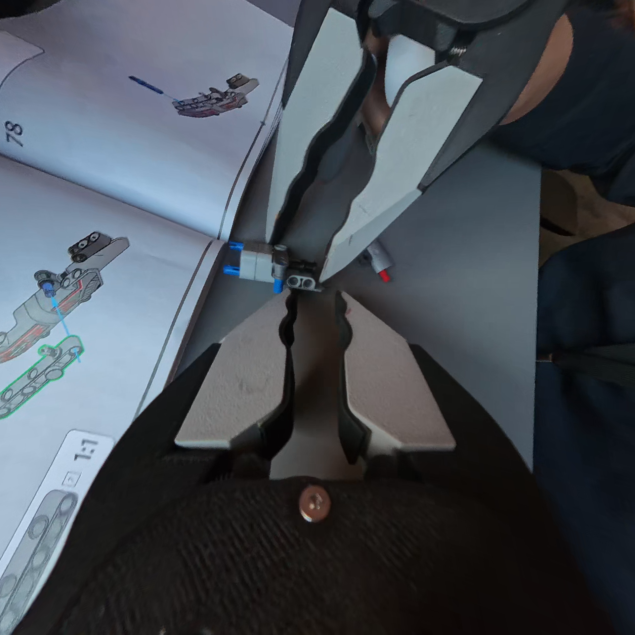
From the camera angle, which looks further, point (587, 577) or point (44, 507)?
point (587, 577)

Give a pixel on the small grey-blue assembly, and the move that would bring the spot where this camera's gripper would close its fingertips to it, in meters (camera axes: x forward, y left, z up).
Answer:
[264,264], offset (-0.017, 0.027, 0.012)

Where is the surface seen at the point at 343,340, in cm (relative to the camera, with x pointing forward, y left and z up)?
(10.8, -1.1, -0.9)

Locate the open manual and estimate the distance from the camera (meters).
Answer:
[103,206], 0.122 meters

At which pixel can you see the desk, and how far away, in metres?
(446, 275), 0.197 metres

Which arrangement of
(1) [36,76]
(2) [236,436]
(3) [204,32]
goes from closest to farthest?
1. (2) [236,436]
2. (1) [36,76]
3. (3) [204,32]

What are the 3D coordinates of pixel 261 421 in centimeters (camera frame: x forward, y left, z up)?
(6.8, 1.4, -2.7)

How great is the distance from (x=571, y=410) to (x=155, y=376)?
0.961ft

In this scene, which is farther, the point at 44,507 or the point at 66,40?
the point at 66,40

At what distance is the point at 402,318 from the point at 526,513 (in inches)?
5.11

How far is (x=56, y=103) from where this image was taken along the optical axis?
120mm

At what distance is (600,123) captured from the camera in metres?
0.22

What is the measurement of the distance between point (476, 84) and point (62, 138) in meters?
0.18

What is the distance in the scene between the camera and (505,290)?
0.699ft

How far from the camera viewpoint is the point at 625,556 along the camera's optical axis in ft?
0.55

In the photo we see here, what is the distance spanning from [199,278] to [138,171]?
0.205ft

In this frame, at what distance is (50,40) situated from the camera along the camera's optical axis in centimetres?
13.4

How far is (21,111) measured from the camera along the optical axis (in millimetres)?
116

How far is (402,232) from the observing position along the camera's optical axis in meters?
0.19

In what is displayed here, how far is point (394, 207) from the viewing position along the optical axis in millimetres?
119
